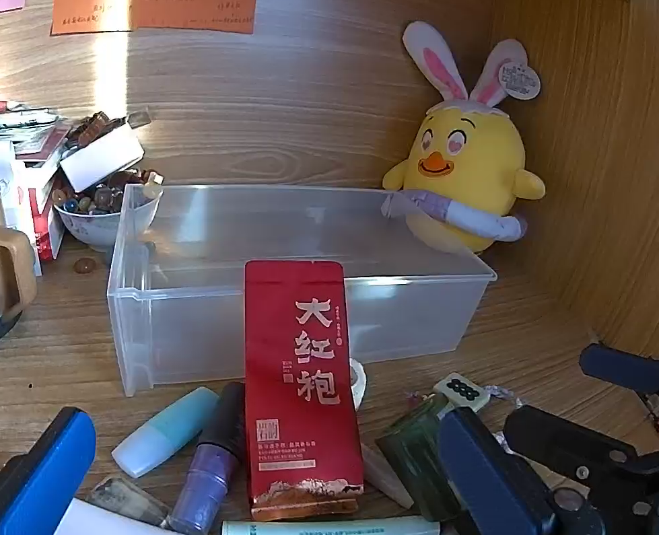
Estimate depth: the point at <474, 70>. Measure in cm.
Looks like 47.3 cm.

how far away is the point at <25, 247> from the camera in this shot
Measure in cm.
The camera is 21.1 cm from the point at <25, 247>.

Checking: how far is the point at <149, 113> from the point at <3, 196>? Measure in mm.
approx 181 mm

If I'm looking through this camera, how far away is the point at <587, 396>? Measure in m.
Maybe 0.297 m.

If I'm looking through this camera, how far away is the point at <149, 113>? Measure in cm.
Around 37.8 cm.

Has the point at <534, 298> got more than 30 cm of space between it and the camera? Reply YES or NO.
YES.

